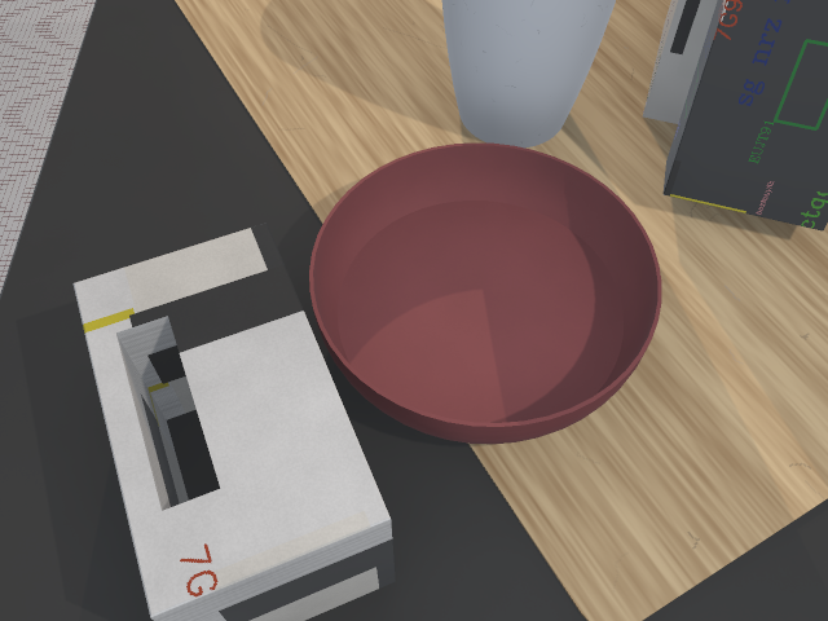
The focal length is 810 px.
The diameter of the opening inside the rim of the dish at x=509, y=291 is 13.0 centimeters.
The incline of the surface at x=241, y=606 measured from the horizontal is 90°.
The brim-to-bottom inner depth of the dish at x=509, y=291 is 2.7 centimeters.
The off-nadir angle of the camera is 34°.
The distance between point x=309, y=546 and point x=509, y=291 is 15.2 centimeters.
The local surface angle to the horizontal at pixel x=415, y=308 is 0°.
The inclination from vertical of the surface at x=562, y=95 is 10°.
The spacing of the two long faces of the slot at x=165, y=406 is 1.7 centimeters.
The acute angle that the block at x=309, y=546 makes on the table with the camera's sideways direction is 67°.
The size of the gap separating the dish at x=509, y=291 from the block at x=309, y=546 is 0.6 centimeters.
